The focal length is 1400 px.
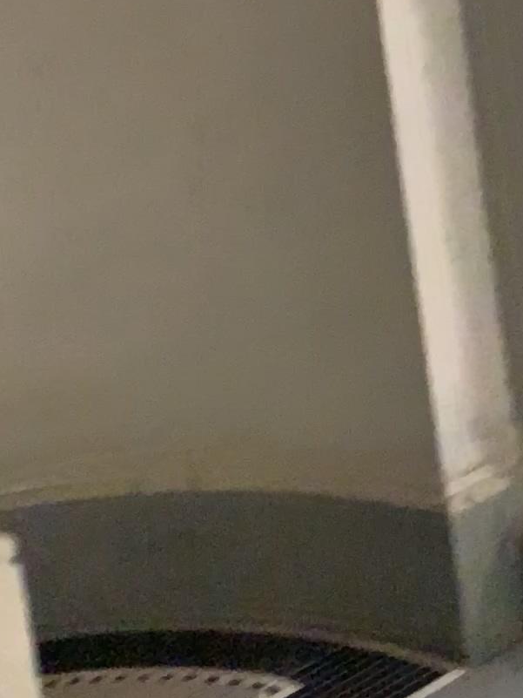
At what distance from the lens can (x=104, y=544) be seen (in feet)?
8.12

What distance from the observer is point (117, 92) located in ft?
7.57

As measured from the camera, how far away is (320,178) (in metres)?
2.18

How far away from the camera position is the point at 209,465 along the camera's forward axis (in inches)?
95.1

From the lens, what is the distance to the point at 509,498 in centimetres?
225

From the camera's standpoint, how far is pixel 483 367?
227 centimetres

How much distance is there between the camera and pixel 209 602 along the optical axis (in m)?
2.44

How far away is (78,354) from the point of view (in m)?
2.44

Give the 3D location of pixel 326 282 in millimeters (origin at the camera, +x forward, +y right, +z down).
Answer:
(2231, 104, -106)

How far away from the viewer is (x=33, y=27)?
2.31 metres

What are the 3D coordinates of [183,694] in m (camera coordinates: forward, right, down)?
(2.23, -0.12, 0.53)
